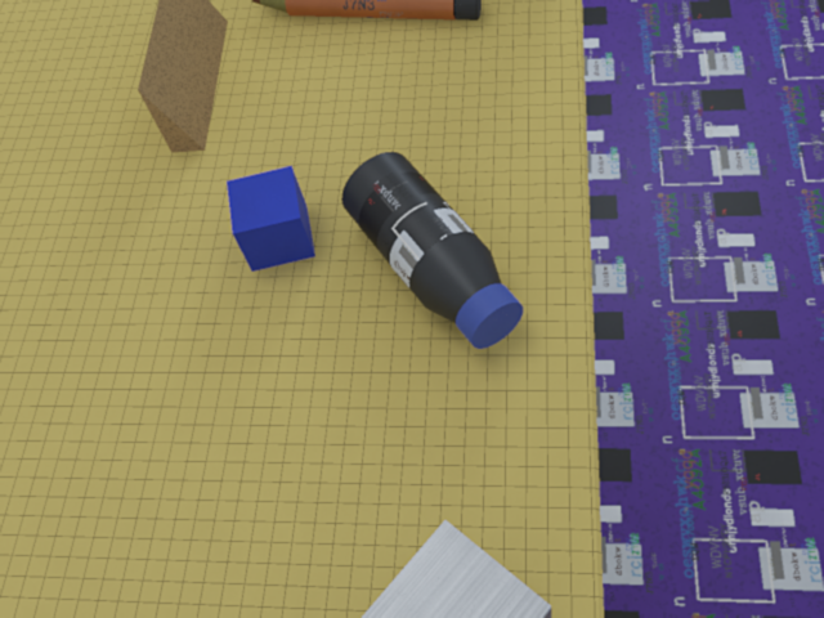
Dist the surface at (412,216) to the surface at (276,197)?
7.6cm
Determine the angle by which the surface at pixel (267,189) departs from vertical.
90 deg
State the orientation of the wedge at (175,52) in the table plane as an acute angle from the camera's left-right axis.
89 deg
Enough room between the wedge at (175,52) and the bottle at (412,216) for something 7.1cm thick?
yes
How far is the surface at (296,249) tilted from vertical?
0 deg
